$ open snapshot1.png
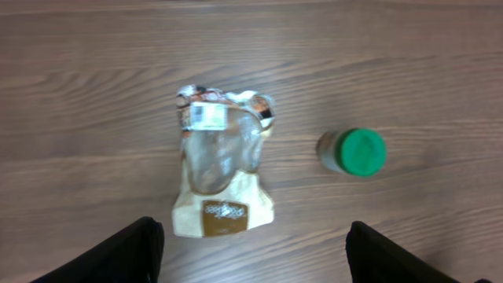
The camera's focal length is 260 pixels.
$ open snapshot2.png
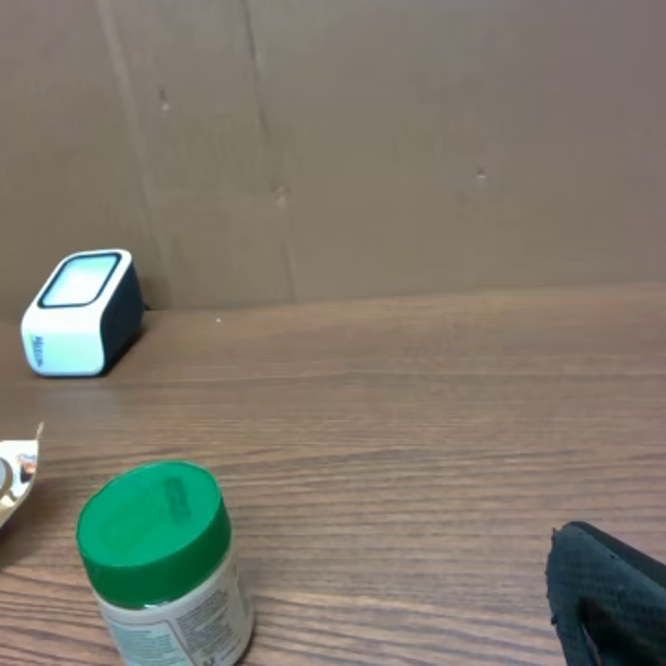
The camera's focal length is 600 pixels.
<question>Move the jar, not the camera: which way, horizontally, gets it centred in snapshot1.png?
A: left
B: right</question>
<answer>A</answer>
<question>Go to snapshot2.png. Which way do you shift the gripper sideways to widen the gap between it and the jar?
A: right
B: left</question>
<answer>A</answer>
